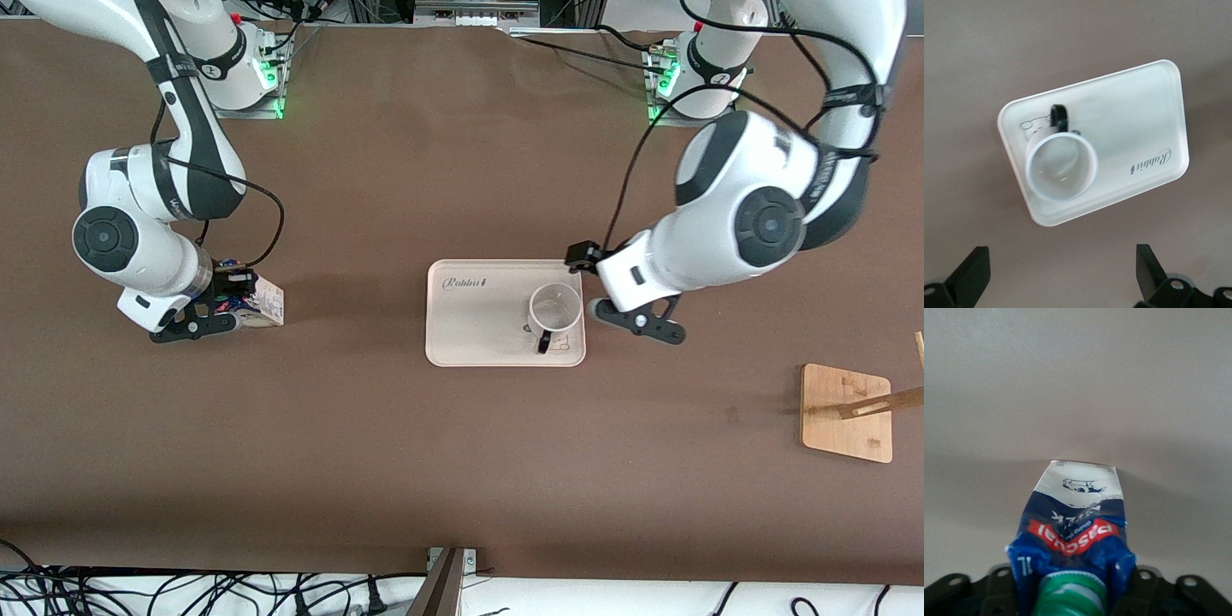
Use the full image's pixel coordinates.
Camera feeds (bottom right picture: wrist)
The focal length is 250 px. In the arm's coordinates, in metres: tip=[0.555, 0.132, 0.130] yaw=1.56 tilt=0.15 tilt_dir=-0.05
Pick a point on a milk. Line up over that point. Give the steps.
Milk: at (1073, 527)
Where the gripper would land: (1085, 484)
Gap right in the picture ≈ -0.001 m
Gap up in the picture ≈ 0.027 m (measured in the arm's xy plane; from this camera angle, the point appears below the landing spot)
Picture right, in the arm's axes = (cos(yaw), sin(yaw)) = (cos(1.56), sin(1.56)) = (0.011, 1.000)
Picture up, in the arm's axes = (-sin(yaw), cos(yaw)) = (-1.000, 0.011)
Move = gap right · picture right + gap up · picture up = -0.001 · (0.011, 1.000) + 0.027 · (-1.000, 0.011) = (-0.027, -0.001) m
Target = tip + move = (0.555, 0.132) + (-0.027, -0.001) = (0.528, 0.131) m
Length of the move = √((-0.027)² + (-0.001)²) = 0.027 m
Lined up to begin with (within 0.02 m)? 0.027 ≥ 0.02, so no
